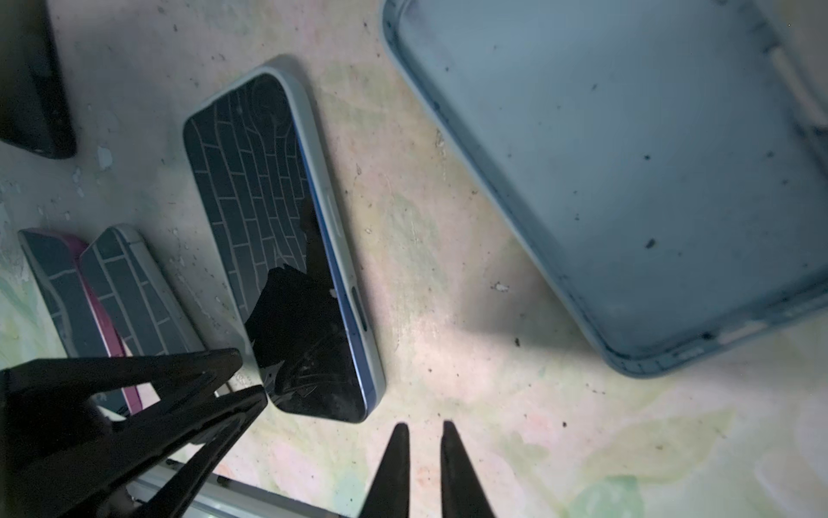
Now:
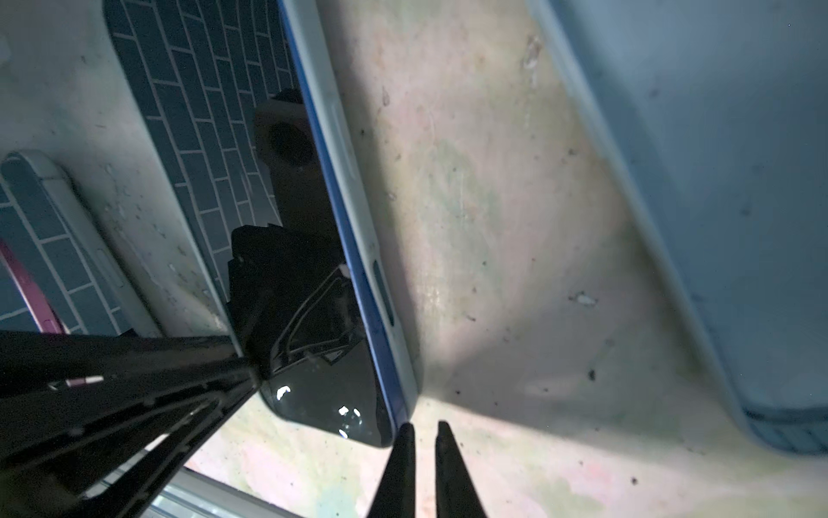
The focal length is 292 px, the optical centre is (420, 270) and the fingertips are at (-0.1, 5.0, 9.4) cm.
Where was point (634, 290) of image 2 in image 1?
[529, 276]
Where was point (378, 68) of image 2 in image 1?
[352, 153]
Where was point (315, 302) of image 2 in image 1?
[313, 317]
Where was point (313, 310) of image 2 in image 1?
[312, 323]
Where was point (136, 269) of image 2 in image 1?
[190, 304]
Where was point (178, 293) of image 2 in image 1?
[221, 319]
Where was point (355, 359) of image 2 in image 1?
[340, 355]
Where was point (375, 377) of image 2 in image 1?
[353, 368]
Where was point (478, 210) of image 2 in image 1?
[424, 234]
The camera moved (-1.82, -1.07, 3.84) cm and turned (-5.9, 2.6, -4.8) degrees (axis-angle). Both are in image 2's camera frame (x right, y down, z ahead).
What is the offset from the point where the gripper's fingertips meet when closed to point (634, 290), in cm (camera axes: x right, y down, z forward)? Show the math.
Same point in image 1: (529, 276)
Lens distortion: small
With the camera's turn undone = (529, 276) rotated by (5.9, -2.6, 4.8) degrees = (515, 254)
Shift in x = 515 − 634 = -119 px
Pixels from centre = 515 − 420 = 95 px
Depth = (focal length × move right − pixels from centre × move ahead) ÷ shift = (292 × (-1.82) − 95 × 3.84) ÷ (-119) = (-531.44 − 364.8) ÷ (-119) = -896.24 ÷ (-119) = 7.5 cm
Right of the camera = (x − centre x) × depth ÷ focal length = (634 − 420) × 7.5 ÷ 292 = 5.5 cm
Down from the camera = (y − centre y) × depth ÷ focal length = (290 − 270) × 7.5 ÷ 292 = 0.5 cm
From the fingertips = (right, down, depth) − fingertips = (5.5, 0.5, 7.5) − (-0.1, 5.0, 9.4) = (5.6, -4.5, -1.9) cm
If I closed now, would that point be between the fingertips? no
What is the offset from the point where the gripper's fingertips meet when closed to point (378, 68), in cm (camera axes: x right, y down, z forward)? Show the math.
Same point in image 1: (352, 153)
Lens distortion: small
With the camera's turn undone = (352, 153) rotated by (5.9, -2.6, 4.8) degrees = (346, 109)
Shift in y = 109 − 68 = 41 px
Pixels from centre = 109 − 270 = -161 px
Depth = (focal length × move down − pixels from centre × move ahead) ÷ shift = (292 × (-1.07) − (-161) × 3.84) ÷ 41 = (-312.44 − (-618.24)) ÷ 41 = 305.8 ÷ 41 = 7.5 cm
Right of the camera ≈ -1.1 cm
Down from the camera ≈ -4.8 cm
From the fingertips = (right, down, depth) − fingertips = (-1.1, -4.8, 7.5) − (-0.1, 5.0, 9.4) = (-1.0, -9.8, -1.9) cm
If I closed now, would that point be between the fingertips? no
